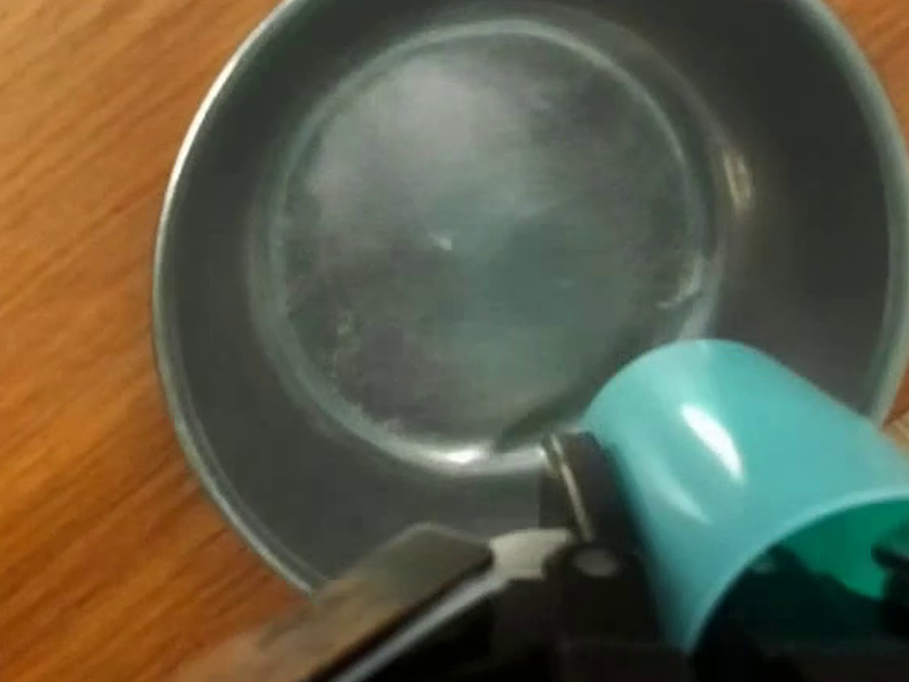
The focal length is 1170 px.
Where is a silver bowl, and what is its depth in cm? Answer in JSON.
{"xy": [544, 164], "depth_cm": 22.4}
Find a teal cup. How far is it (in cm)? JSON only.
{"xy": [763, 471], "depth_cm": 13.6}
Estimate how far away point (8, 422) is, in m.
0.229
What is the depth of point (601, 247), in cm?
23.0
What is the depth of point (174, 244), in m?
0.176
